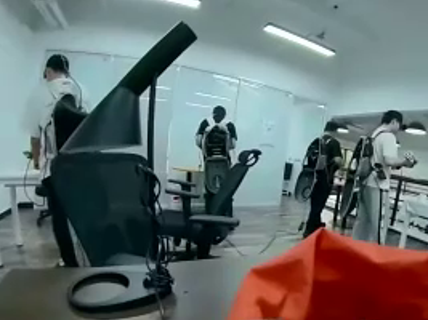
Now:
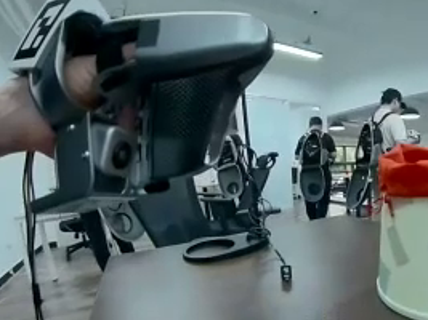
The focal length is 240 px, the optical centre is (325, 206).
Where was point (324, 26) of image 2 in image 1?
[342, 22]
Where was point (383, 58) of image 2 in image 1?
[400, 67]
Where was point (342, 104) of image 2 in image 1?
[349, 107]
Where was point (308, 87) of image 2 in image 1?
[316, 83]
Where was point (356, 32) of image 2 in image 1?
[375, 35]
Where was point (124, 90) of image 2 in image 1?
moved
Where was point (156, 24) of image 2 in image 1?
moved
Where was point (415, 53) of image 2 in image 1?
out of view
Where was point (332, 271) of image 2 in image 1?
out of view
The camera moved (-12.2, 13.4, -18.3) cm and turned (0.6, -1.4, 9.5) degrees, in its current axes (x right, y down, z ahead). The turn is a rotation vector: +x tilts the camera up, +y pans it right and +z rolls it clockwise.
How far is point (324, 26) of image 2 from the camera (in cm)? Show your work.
Match in image 1: (342, 22)
Lens distortion: too large to triangulate
Depth ≈ 391.2 cm
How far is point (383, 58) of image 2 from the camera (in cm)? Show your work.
Match in image 1: (400, 67)
Lens distortion: too large to triangulate
Depth ≈ 410.7 cm
